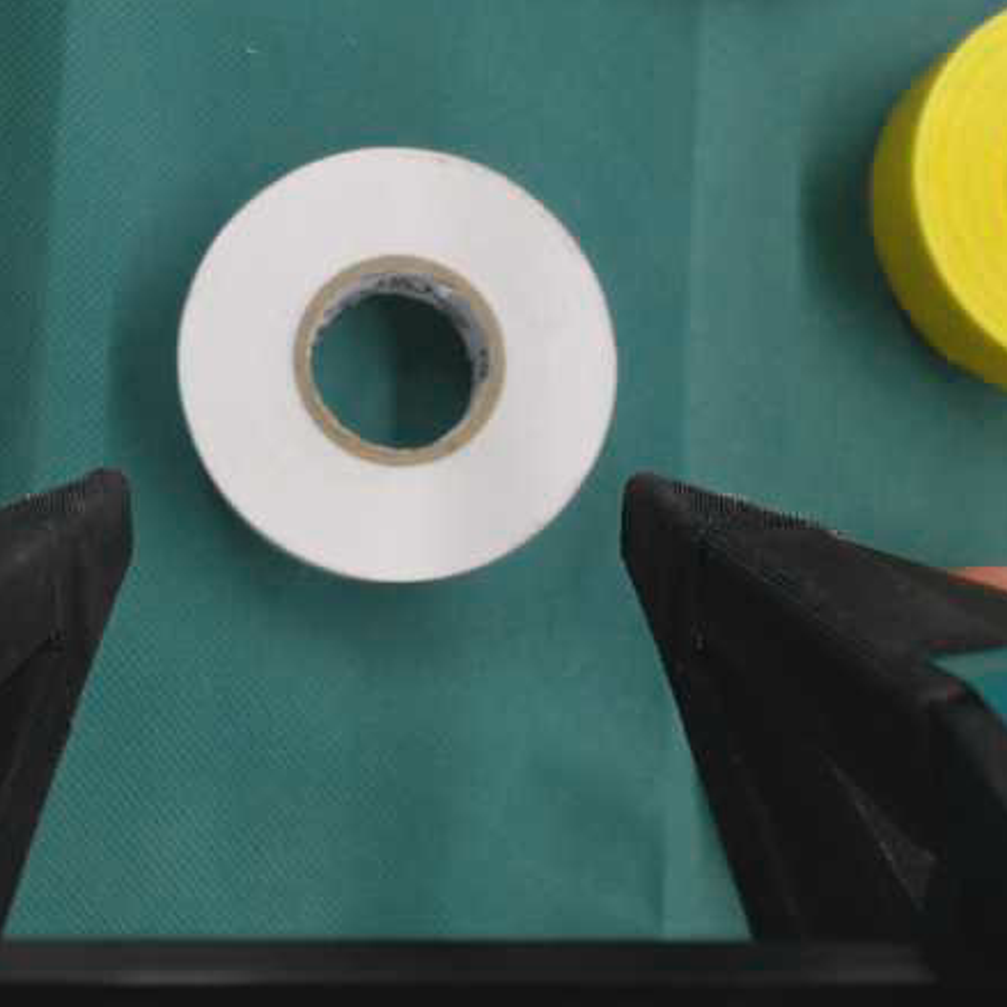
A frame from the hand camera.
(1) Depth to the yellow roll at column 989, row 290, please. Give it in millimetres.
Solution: 264 mm
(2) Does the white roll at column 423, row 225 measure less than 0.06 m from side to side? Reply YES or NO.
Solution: NO
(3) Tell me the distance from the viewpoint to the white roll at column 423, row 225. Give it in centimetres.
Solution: 25.6 cm
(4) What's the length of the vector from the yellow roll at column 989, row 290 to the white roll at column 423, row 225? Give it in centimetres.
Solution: 10.4 cm
